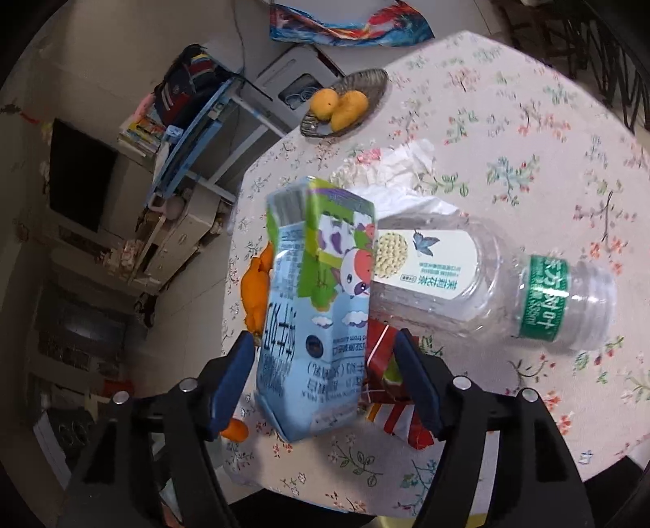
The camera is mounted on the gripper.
- Estimate the distance between the camera and the point at [360, 303]. Use mm. Digits only.
= 102
- Tell me the distance between the camera and the point at [144, 297]. Use mm. Digits only.
= 2474
- What distance separates the point at [144, 297] from the point at [314, 131]? Use mm. Digits only.
= 3129
- For this image, is the point at [314, 131] less than 100 millimetres away from the camera? Return a boolean.
= False
- Give me the depth of the point at [228, 204]. Use mm. Digits only.
= 1608
